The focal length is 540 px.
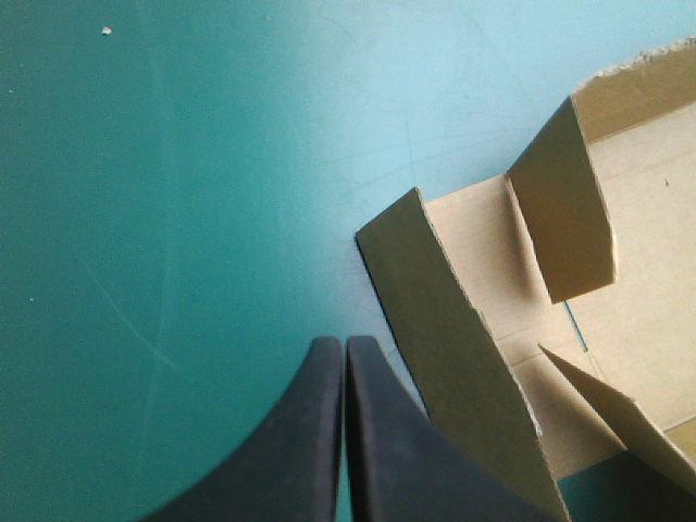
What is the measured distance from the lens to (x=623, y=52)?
1.163 feet

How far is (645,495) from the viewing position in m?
0.32

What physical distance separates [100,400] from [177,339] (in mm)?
55

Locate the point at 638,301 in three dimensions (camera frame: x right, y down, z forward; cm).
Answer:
(18.0, 4.1, 33.2)

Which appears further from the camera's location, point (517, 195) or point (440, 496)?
point (517, 195)

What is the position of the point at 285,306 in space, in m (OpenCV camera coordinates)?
(-0.035, 0.044, 0.327)

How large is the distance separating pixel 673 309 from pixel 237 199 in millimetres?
276

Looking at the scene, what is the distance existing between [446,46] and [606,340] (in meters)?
0.21

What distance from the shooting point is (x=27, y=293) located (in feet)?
1.07

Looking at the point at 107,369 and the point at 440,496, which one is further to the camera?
the point at 107,369

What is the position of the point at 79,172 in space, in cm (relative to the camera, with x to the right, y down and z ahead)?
(-16.4, -3.8, 33.7)

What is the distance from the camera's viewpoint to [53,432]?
315mm

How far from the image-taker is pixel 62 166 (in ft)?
1.11

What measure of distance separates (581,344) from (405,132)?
16.9cm

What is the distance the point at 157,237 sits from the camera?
331 mm

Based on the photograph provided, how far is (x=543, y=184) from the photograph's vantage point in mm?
304

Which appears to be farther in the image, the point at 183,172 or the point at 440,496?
the point at 183,172

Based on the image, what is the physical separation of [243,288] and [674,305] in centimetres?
26.4

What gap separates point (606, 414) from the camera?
0.30m

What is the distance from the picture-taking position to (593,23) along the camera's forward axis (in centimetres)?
35.7

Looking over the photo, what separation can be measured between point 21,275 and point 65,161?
0.244 ft
